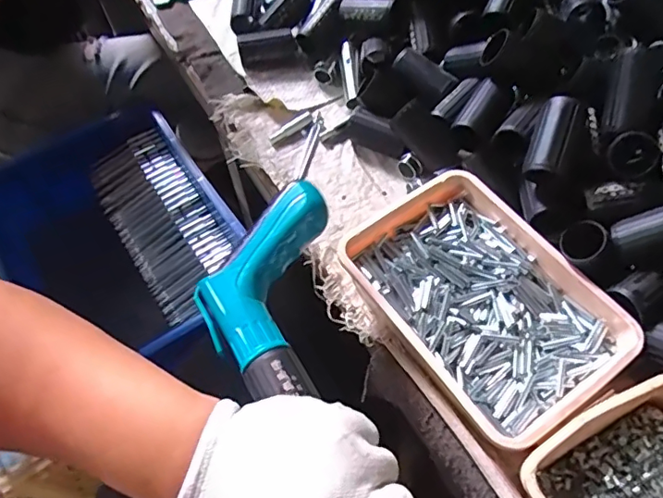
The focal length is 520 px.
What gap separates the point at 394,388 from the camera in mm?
419

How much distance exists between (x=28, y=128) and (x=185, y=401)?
75.1 centimetres

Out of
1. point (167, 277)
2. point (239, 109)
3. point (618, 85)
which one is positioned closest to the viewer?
point (618, 85)

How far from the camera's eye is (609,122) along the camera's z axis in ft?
1.305

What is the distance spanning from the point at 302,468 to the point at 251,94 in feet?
1.376

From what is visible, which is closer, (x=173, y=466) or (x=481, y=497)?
(x=173, y=466)

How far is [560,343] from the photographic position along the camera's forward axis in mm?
387

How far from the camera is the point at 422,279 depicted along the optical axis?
0.414m

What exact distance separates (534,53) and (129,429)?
16.35 inches

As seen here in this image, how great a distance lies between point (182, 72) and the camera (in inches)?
23.89

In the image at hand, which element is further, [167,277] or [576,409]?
[167,277]

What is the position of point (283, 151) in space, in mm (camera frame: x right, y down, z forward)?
(-48, -98, 519)

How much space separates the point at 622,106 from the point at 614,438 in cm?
24.3

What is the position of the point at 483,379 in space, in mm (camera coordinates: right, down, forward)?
(111, 96, 379)

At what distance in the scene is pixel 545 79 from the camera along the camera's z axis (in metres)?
0.446

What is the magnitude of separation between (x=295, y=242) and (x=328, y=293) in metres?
0.099

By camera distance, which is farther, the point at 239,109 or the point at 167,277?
the point at 167,277

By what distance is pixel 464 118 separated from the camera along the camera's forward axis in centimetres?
43.4

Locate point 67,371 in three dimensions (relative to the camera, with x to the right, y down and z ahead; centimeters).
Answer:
(-13.7, 6.3, 26.7)

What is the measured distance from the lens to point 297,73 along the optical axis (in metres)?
0.573

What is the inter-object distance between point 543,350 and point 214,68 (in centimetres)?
44.9

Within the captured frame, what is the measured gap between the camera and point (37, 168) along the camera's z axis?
80.3 cm

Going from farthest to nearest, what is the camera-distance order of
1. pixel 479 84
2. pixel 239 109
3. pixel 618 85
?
pixel 239 109
pixel 479 84
pixel 618 85
